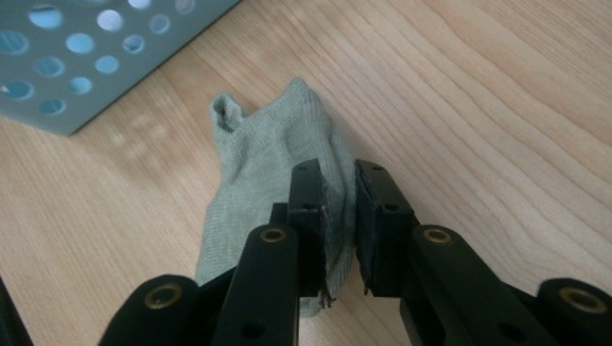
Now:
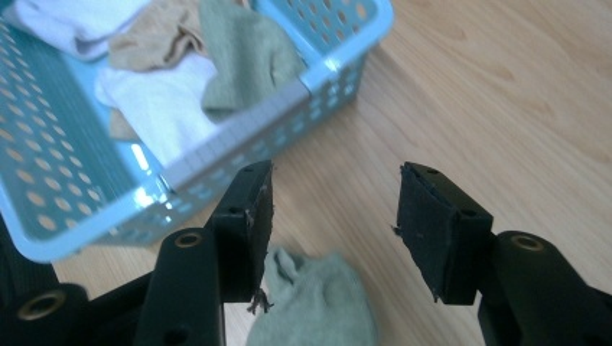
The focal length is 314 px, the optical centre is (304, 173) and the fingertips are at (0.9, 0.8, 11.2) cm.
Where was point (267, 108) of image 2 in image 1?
out of view
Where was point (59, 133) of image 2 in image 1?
out of view
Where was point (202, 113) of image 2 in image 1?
out of view
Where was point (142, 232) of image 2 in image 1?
[50, 98]
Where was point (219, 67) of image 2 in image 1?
out of view
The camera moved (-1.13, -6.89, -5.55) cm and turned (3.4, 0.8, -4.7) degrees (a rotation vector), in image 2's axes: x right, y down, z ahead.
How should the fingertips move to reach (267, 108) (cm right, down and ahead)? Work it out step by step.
In image 1: out of view, so can't triangulate
Depth by eye ≈ 14.8 cm
Right of the camera = (x - centre x) × depth / focal length = (267 - 304) × 14.8 / 314 = -1.7 cm
Down from the camera = (y - centre y) × depth / focal length = (108 - 173) × 14.8 / 314 = -3.1 cm
Offset = (right, down, depth) - fingertips = (-1.7, -3.1, 14.8) - (0.9, 0.8, 11.2) = (-2.6, -3.9, 3.6) cm
Would the fingertips close on that exact spot? no
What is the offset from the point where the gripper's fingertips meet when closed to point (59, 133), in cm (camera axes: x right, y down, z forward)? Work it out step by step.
In image 1: out of view, so can't triangulate
Depth by eye ≈ 21.9 cm
Right of the camera ≈ -17.3 cm
Down from the camera ≈ -2.9 cm
Offset = (right, down, depth) - fingertips = (-17.3, -2.9, 21.9) - (0.9, 0.8, 11.2) = (-18.2, -3.7, 10.7) cm
Would the fingertips close on that exact spot? no
